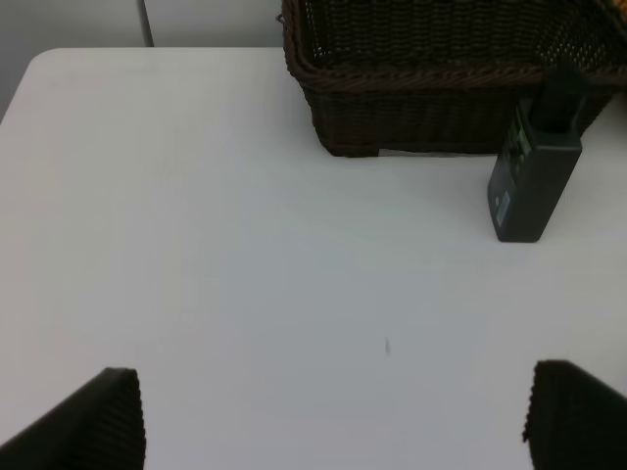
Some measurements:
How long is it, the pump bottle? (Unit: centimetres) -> 14.2
